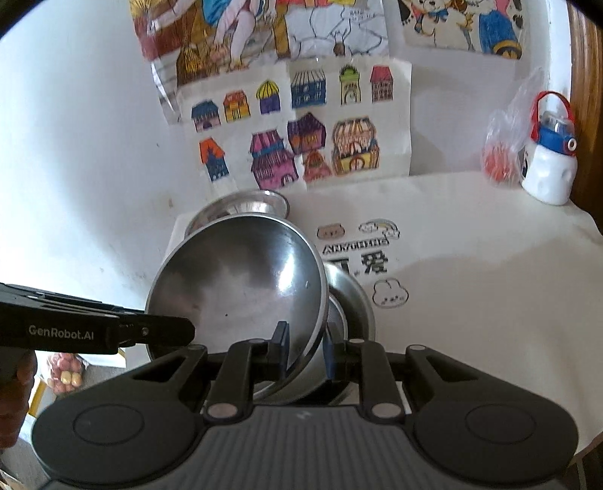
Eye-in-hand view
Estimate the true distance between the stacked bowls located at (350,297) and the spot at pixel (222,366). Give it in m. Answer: Roughly 0.166 m
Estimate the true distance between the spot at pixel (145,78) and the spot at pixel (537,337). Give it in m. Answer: Roughly 0.642 m
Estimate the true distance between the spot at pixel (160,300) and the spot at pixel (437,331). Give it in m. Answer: Roughly 0.249 m
